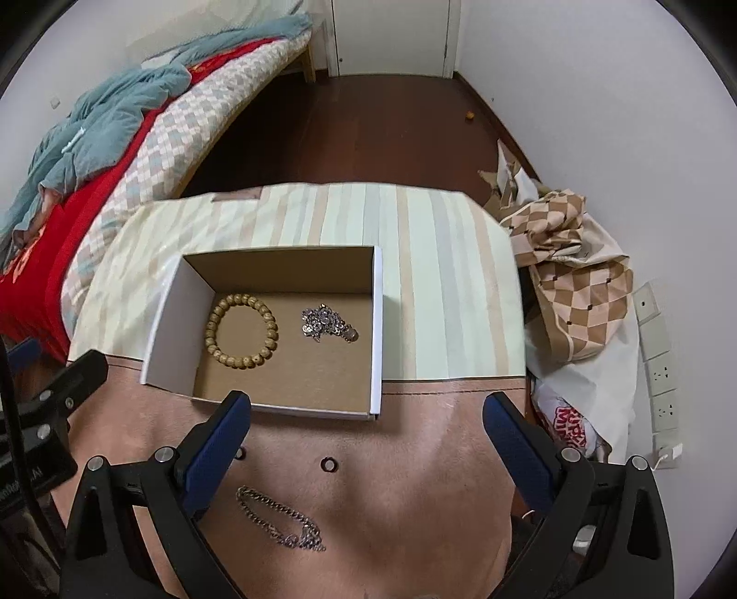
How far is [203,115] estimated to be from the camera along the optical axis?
1.654 ft

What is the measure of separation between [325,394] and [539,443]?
0.603 ft

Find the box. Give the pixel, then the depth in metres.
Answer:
(377, 323), 0.178 metres

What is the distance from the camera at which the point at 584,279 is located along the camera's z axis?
50.8cm

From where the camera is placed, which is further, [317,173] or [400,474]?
[317,173]

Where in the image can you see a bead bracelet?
(243, 331)

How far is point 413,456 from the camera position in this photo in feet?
0.674

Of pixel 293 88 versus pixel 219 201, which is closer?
pixel 219 201

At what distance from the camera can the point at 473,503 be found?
185 mm

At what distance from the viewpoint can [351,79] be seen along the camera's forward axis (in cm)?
152.5

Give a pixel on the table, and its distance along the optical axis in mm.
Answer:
[415, 507], 187 mm

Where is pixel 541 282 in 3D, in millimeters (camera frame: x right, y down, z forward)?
(394, -70, 554)

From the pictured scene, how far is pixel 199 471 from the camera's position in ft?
0.204

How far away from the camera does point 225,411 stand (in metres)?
0.086

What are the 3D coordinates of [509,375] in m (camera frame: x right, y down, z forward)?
(0.129, 0.056, 0.230)

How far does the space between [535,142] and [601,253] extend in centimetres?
71.2

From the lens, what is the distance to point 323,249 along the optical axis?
21.0 centimetres

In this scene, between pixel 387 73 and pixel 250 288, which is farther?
pixel 387 73

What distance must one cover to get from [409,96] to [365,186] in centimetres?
156.7

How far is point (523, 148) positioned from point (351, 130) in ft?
2.635
